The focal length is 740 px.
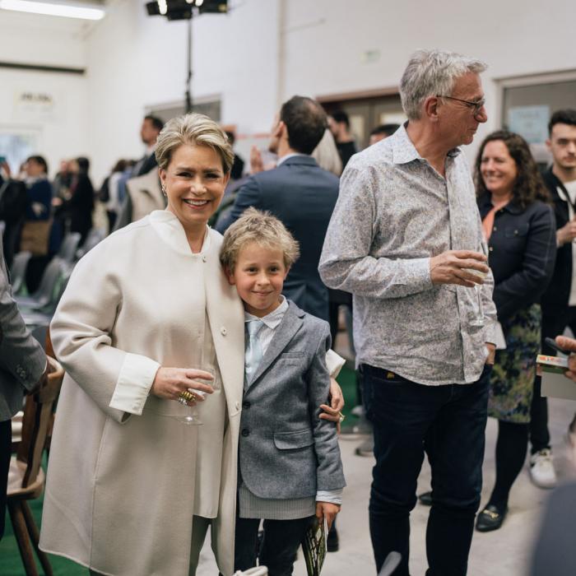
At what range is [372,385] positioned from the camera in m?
2.08

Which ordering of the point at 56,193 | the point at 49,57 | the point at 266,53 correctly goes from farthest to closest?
the point at 49,57
the point at 56,193
the point at 266,53

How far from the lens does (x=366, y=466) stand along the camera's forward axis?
3.68m

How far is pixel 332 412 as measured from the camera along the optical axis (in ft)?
5.76

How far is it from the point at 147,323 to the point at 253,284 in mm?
261

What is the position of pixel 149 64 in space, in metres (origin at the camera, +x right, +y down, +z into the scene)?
(-2.29, -3.69, 12.23)

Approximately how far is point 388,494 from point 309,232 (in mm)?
1029

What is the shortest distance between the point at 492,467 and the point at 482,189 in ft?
4.85

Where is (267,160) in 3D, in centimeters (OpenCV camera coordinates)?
(-16, -99, 573)

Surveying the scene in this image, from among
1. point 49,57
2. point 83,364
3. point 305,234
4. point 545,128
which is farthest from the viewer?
point 49,57

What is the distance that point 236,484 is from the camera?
67.6 inches

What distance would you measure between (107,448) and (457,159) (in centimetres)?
123

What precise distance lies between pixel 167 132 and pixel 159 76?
1085 cm

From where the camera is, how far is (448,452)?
208cm

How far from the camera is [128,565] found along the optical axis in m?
1.67

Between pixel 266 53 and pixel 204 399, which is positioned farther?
pixel 266 53

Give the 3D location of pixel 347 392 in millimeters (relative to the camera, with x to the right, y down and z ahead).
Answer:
(409, 714, 5090)

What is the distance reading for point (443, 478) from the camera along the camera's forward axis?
2094 millimetres

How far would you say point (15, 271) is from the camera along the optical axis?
5.59 meters

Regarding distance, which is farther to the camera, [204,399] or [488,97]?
[488,97]

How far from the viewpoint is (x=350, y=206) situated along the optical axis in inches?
77.5

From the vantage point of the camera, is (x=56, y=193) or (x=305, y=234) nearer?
(x=305, y=234)

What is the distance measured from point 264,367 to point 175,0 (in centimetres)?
352
